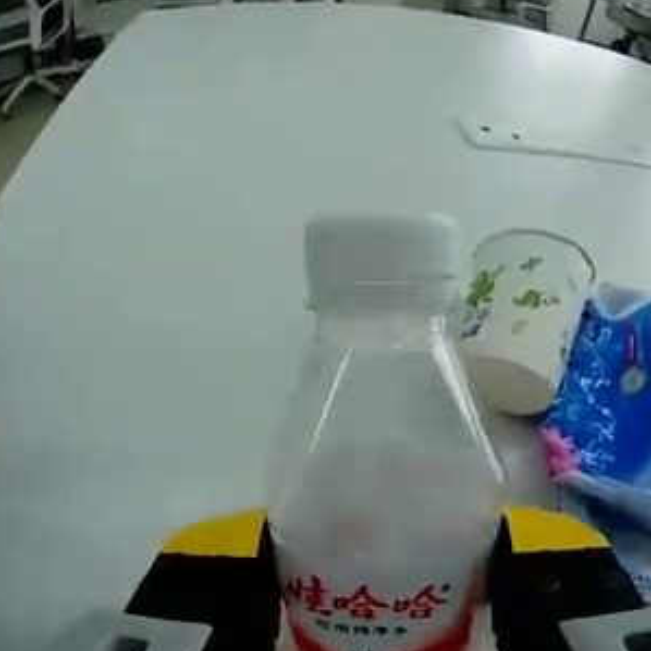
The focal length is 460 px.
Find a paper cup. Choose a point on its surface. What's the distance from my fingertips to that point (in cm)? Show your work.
Where the fingertips would meet: pixel (377, 487), depth ≈ 12.4 cm
Paper cup: pixel (530, 281), depth ≈ 21.3 cm
Ahead = object depth - fingertip depth = 21.3 - 12.4 = 8.9 cm
Right of the fingertips ≈ 7.1 cm
Down from the fingertips ≈ -6.4 cm
Straight-line distance = √(ahead² + right² + down²) = √(8.9² + 7.1² + (-6.4)²) = 13.1 cm
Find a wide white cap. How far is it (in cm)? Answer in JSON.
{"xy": [355, 249], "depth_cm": 8.4}
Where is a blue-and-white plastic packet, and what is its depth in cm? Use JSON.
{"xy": [630, 423], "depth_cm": 20.4}
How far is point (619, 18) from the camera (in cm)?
226.0
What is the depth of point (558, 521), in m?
0.092
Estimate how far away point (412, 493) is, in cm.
8.1
